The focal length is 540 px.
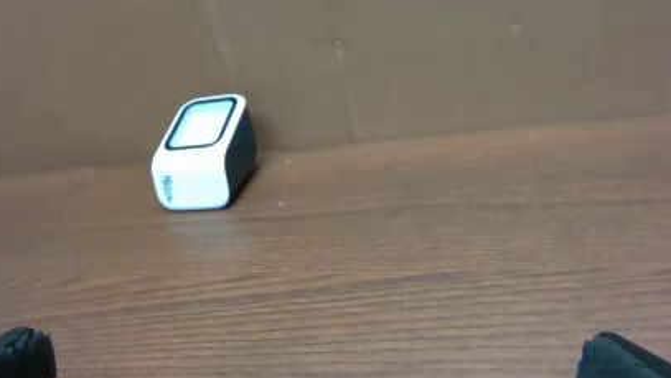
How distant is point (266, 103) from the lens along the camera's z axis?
2.190ft

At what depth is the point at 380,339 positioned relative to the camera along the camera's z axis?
36.1cm

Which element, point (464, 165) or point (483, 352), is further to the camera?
point (464, 165)

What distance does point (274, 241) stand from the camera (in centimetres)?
49.5

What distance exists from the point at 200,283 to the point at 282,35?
1.010 ft

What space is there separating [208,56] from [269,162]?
0.152 meters

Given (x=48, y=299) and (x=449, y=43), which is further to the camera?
(x=449, y=43)

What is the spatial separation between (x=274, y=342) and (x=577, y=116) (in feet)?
1.347

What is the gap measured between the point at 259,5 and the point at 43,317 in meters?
0.389

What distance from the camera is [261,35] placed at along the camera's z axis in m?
0.624

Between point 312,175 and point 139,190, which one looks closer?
point 312,175

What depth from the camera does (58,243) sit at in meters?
0.579

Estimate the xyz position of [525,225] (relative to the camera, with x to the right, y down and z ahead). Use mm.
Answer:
(153, 29, 437)

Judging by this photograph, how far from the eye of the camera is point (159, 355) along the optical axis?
0.390 metres

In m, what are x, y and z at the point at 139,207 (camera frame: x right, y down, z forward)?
(-0.229, 0.021, 0.623)

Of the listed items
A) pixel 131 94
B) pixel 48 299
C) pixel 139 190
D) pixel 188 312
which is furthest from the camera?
pixel 131 94

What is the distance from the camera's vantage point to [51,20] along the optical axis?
27.23 inches

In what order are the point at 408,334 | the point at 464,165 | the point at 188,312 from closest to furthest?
the point at 408,334, the point at 188,312, the point at 464,165

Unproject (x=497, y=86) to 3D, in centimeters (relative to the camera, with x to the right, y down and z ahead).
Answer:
(17.7, -11.3, 58.5)

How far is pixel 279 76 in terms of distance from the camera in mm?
644

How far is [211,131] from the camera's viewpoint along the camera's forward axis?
1.907 feet

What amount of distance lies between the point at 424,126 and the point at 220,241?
0.274m

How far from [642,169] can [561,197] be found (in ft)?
0.264
